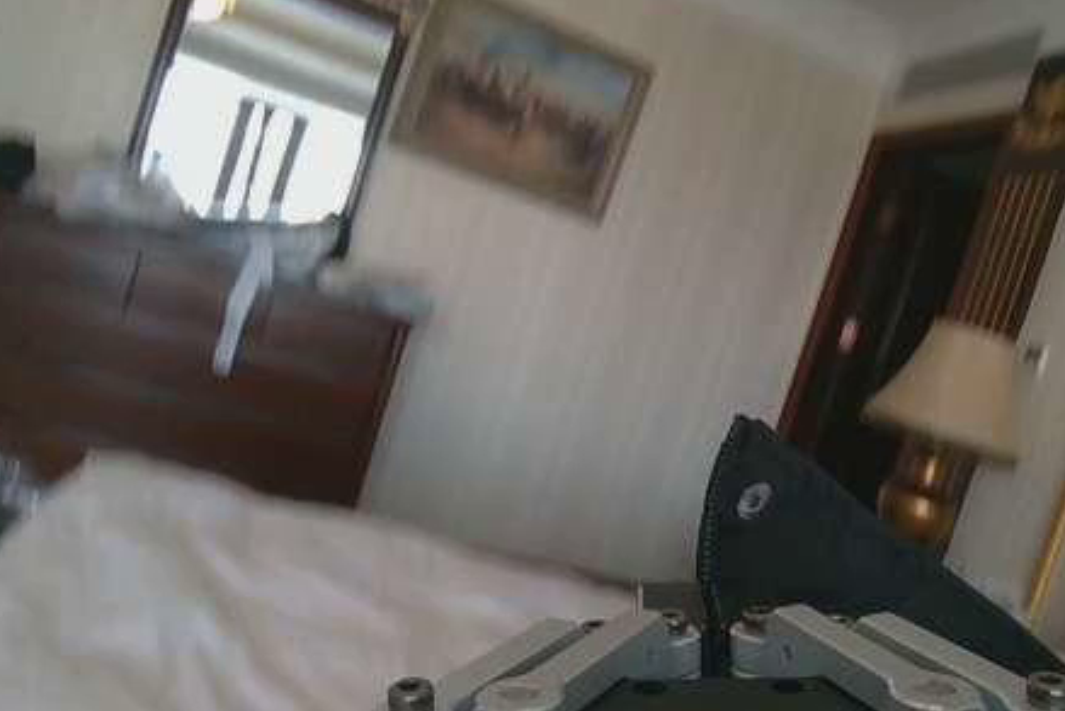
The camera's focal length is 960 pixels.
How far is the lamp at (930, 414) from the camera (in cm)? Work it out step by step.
Physical size ≈ 32.0 cm
Opposite edges: (891, 382), (984, 459)
Apparent size = √((984 - 891)² + (459 - 382)²) = 121 px
Distance from the camera = focal length · physical size / apparent size = 960 · 32.0 / 121 = 253.9 cm
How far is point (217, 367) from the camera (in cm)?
274.9
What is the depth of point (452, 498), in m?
3.564
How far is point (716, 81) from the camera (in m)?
3.675
